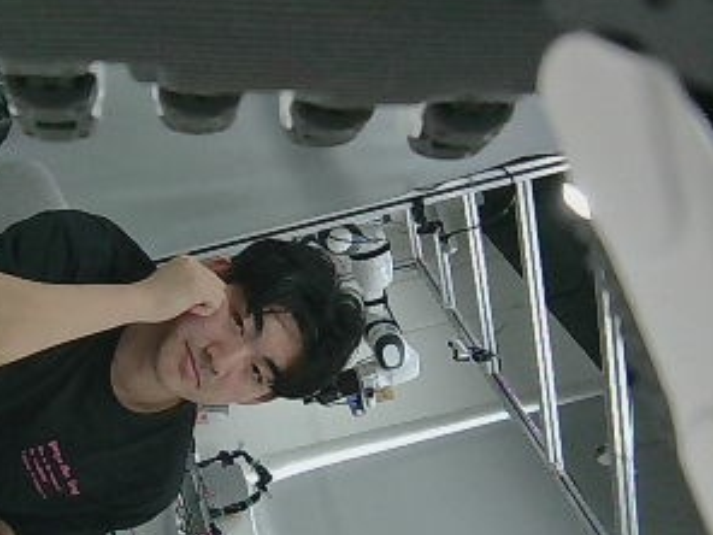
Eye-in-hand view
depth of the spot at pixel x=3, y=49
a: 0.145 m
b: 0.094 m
b: 0.094 m
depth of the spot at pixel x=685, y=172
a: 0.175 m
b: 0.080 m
b: 0.080 m
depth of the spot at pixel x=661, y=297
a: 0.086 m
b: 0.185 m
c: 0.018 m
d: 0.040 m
a: 0.086 m
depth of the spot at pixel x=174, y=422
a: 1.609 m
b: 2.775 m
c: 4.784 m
a: 1.609 m
